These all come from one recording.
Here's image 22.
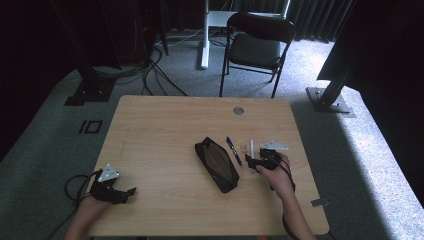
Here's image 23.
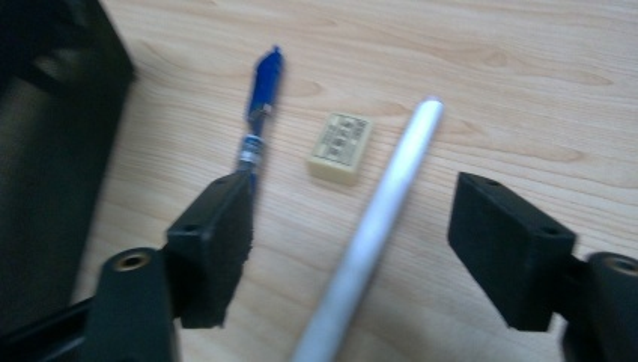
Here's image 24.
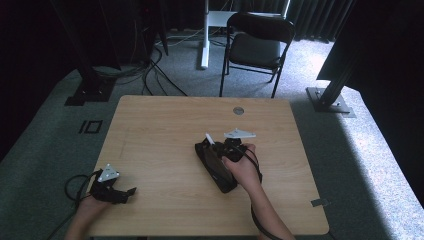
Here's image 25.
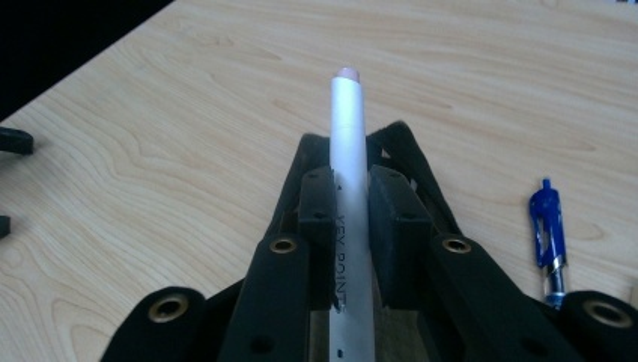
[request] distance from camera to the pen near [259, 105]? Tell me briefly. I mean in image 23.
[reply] 6.7 inches.
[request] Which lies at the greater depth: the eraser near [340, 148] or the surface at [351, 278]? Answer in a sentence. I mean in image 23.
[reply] It would be the eraser near [340, 148].
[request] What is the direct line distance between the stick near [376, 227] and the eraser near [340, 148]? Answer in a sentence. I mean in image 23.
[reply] I'd say 1.6 inches.
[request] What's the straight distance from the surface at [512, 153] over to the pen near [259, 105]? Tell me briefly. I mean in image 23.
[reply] Approximately 5.0 inches.
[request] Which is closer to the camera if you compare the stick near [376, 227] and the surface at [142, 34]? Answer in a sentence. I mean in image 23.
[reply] The stick near [376, 227] is nearer the lens.
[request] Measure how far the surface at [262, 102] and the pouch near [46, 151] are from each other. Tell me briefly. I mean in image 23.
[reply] Approximately 3.7 inches.
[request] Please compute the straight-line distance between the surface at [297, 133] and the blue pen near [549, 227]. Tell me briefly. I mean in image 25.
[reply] Roughly 7.4 inches in a straight line.
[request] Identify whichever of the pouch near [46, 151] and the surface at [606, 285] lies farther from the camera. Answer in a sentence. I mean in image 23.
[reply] I'd go with the pouch near [46, 151].
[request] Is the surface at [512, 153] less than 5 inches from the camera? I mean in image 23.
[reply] no
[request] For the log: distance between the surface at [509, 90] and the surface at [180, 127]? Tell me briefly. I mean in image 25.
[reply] Roughly 11.3 inches.
